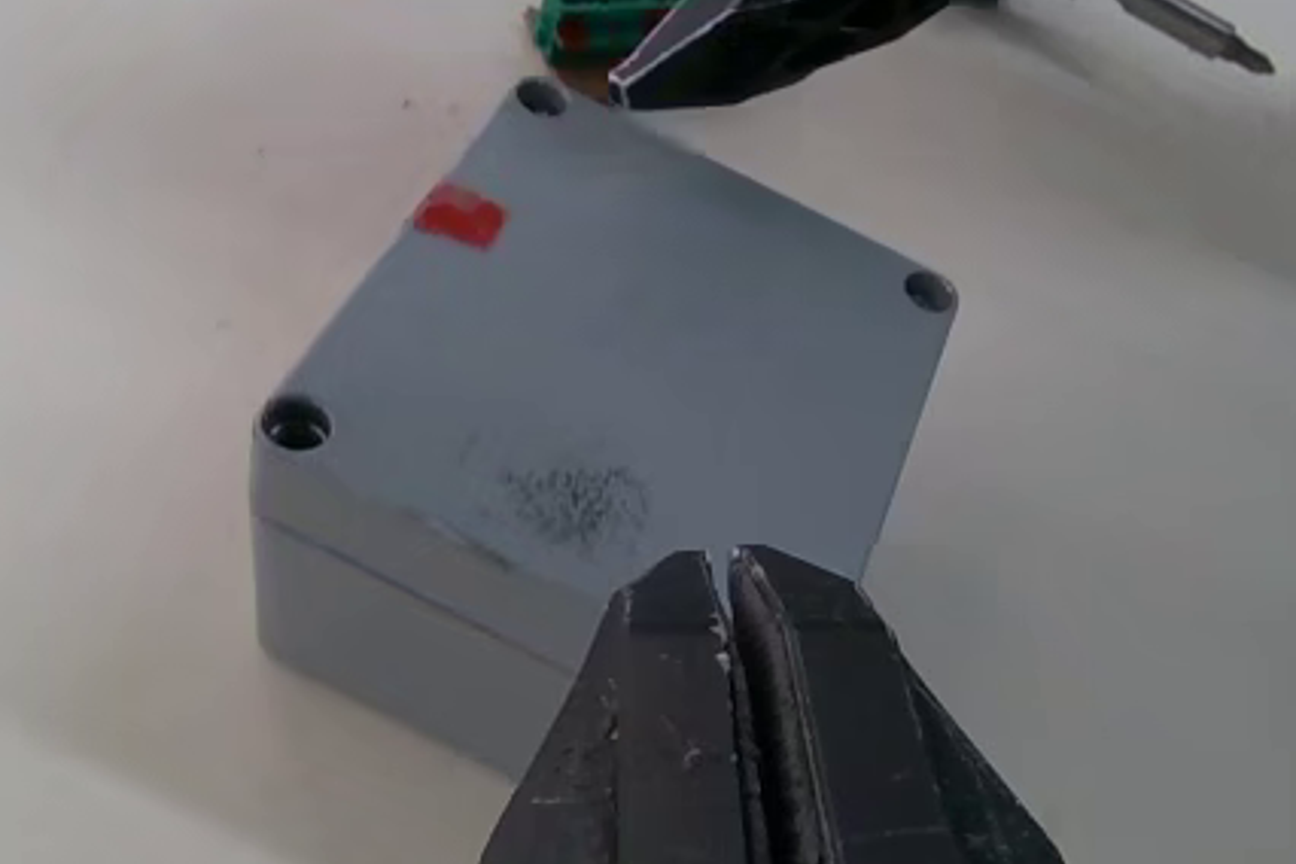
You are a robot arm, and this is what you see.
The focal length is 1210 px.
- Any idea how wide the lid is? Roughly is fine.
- 7 centimeters
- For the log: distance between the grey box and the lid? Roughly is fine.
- 5 centimeters
